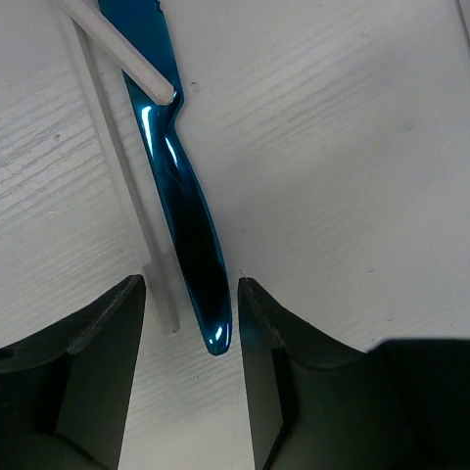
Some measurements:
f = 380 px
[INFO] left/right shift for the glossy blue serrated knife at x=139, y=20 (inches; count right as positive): -0.7
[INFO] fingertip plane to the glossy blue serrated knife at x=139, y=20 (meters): 0.059
